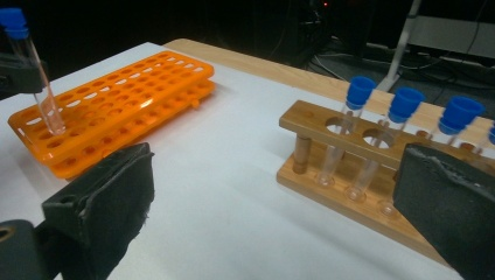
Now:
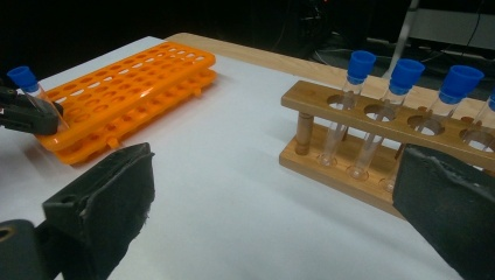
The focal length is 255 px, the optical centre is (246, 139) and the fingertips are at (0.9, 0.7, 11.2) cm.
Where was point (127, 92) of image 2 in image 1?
[125, 104]
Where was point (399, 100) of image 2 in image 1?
[399, 127]
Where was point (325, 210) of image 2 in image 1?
[321, 232]
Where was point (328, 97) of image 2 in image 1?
[327, 119]
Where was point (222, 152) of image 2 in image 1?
[219, 167]
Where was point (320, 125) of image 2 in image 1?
[319, 142]
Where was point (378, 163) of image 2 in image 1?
[377, 184]
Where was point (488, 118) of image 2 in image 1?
[488, 150]
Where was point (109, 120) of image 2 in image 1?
[106, 133]
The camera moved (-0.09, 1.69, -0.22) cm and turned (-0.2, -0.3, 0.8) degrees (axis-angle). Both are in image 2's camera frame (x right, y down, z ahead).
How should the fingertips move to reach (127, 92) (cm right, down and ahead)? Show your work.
Same point in image 1: (125, 104)
Lens distortion: small
Corrected for the turn = (125, 104) rotated by (0.2, 0.3, -0.8) degrees = (126, 105)
Disparity in y = 105 − 92 = 13 px
Pixels from centre = 105 − 139 = -34 px
Depth = (focal length × move down − pixels from centre × move ahead) ÷ disparity = (255 × 1.69 − (-34) × (-0.22)) ÷ 13 = (430.95 − 7.48) ÷ 13 = 423.47 ÷ 13 = 32.6 cm
Right of the camera ≈ -15.4 cm
Down from the camera ≈ -6.0 cm
From the fingertips = (right, down, depth) − fingertips = (-15.4, -6.0, 32.6) − (0.9, 0.7, 11.2) = (-16.3, -6.7, 21.4) cm
Between the fingers? no
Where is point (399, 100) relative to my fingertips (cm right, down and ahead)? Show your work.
Same point in image 1: (399, 127)
Lens distortion: small
Corrected for the turn = (399, 127) rotated by (0.2, 0.3, -0.8) degrees = (401, 124)
Disparity in y = 124 − 100 = 24 px
Pixels from centre = 124 − 139 = -15 px
Depth = (focal length × move down − pixels from centre × move ahead) ÷ disparity = (255 × 1.69 − (-15) × (-0.22)) ÷ 24 = (430.95 − 3.3) ÷ 24 = 427.65 ÷ 24 = 17.8 cm
Right of the camera = (x − centre x) × depth ÷ focal length = (399 − 246) × 17.8 ÷ 255 = 10.7 cm
Down from the camera = (y − centre y) × depth ÷ focal length = (100 − 139) × 17.8 ÷ 255 = -2.7 cm
From the fingertips = (right, down, depth) − fingertips = (10.7, -2.7, 17.8) − (0.9, 0.7, 11.2) = (9.8, -3.4, 6.6) cm
Between the fingers? no
